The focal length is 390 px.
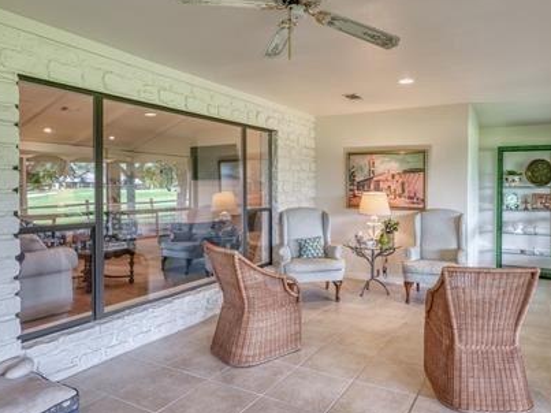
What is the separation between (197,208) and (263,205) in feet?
3.12

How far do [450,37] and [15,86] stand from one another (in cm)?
297

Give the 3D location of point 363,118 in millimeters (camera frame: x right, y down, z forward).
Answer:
(1295, -1291, 5503)

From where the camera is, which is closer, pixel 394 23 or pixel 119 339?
pixel 394 23

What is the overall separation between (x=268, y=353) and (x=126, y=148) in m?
2.18

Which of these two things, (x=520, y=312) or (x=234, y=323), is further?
(x=234, y=323)

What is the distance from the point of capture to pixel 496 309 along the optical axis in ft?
7.20

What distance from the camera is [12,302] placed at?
2.81 m

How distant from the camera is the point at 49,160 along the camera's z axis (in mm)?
3147

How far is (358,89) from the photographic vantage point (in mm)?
4183

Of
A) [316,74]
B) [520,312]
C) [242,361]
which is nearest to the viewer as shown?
[520,312]

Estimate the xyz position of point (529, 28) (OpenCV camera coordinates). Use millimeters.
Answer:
(1714, -1204, 2355)

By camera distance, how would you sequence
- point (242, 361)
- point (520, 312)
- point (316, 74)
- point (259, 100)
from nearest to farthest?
point (520, 312)
point (242, 361)
point (316, 74)
point (259, 100)

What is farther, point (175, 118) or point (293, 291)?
point (175, 118)

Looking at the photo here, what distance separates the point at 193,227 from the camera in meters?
4.56

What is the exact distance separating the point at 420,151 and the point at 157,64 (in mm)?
3350

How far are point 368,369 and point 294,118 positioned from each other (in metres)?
3.65

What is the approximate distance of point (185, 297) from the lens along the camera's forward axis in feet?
13.2

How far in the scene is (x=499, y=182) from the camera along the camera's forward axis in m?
5.57

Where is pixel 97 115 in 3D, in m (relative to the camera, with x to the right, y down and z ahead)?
(-1.38, -0.73, 3.31)

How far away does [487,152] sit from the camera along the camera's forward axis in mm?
5847

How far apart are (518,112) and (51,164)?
17.6 ft

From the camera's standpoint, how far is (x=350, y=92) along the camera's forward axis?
432cm
